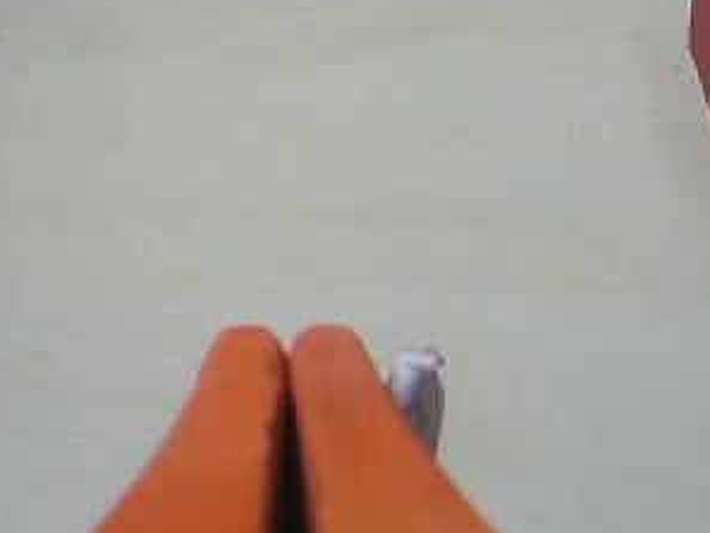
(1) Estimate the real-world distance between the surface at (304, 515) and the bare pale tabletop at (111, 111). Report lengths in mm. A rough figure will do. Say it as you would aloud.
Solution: Three hundred eighty-five millimetres
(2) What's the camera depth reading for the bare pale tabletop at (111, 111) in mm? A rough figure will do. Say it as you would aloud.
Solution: Four hundred sixty-one millimetres
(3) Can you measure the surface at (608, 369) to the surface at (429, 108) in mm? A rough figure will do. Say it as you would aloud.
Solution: One hundred forty-three millimetres
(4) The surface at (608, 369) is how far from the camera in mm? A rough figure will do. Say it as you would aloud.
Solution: Three hundred fifty-five millimetres
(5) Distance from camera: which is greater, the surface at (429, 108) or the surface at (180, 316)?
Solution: The surface at (429, 108)
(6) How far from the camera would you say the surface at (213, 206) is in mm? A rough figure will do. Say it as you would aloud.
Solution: Four hundred fourteen millimetres
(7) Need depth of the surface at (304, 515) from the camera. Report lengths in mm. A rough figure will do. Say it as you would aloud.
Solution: Ninety-six millimetres
